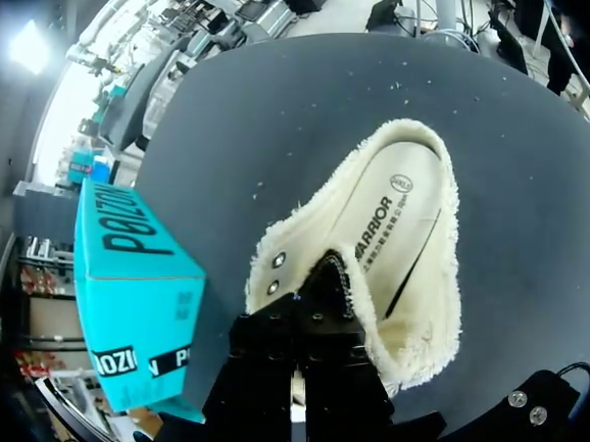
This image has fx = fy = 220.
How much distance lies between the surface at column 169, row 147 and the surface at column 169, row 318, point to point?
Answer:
It's about 33.2 centimeters.
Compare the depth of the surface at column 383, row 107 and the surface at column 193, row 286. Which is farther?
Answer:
The farther one is the surface at column 193, row 286.
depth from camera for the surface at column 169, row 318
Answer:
Its depth is about 21.7 centimeters.
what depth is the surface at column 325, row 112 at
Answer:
Looks like 20.6 centimeters.
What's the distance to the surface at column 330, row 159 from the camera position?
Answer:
I'd estimate 19.6 centimeters.
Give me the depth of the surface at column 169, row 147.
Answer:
I'd estimate 37.4 centimeters.
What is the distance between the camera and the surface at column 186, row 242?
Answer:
It's about 28.9 centimeters away.
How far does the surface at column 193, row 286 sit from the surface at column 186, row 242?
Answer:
Around 7.8 centimeters.
